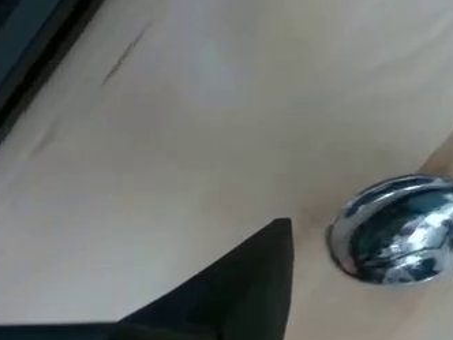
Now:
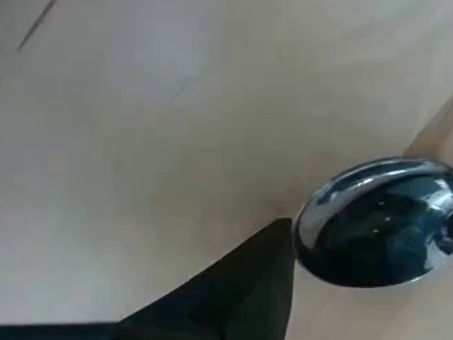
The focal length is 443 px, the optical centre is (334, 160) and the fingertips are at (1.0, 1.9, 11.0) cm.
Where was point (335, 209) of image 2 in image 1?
[361, 220]
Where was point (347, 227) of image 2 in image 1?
[371, 236]
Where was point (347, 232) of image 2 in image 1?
[371, 241]
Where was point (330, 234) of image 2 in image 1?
[359, 242]
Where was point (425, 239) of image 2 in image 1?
[435, 245]
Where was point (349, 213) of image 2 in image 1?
[373, 224]
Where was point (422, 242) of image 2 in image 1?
[432, 248]
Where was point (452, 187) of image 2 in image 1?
out of view
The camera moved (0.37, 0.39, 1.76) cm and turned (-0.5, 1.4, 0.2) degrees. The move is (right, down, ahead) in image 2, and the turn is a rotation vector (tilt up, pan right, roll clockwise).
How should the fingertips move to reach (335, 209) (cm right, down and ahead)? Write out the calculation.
In image 1: (361, 220)
Lens distortion: small
Without the rotation = (361, 220) rotated by (0.5, -1.4, -0.2) degrees = (350, 216)
Parallax in x = 350 - 335 = 15 px
Pixels from centre = 350 - 334 = 16 px
Depth = (focal length × move right - pixels from centre × move ahead) / parallax = (443 × 0.37 - 16 × 1.76) / 15 = (163.91 - 28.16) / 15 = 135.75 / 15 = 9.1 cm
Right of the camera = (x - centre x) × depth / focal length = (335 - 334) × 9.1 / 443 = 0.0 cm
Down from the camera = (y - centre y) × depth / focal length = (209 - 160) × 9.1 / 443 = 1.0 cm
From the fingertips = (right, down, depth) - fingertips = (0.0, 1.0, 9.1) - (1.0, 1.9, 11.0) = (-1.0, -0.9, -1.9) cm
Between the fingers? maybe
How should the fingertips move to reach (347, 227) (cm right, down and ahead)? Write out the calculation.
In image 1: (371, 236)
Lens distortion: small, but there's too little parallax to triangulate reliably
Depth ≈ 10.1 cm
Right of the camera = (x - centre x) × depth / focal length = (347 - 334) × 10.1 / 443 = 0.3 cm
Down from the camera = (y - centre y) × depth / focal length = (227 - 160) × 10.1 / 443 = 1.5 cm
From the fingertips = (right, down, depth) - fingertips = (0.3, 1.5, 10.1) - (1.0, 1.9, 11.0) = (-0.7, -0.4, -0.9) cm
Between the fingers? yes
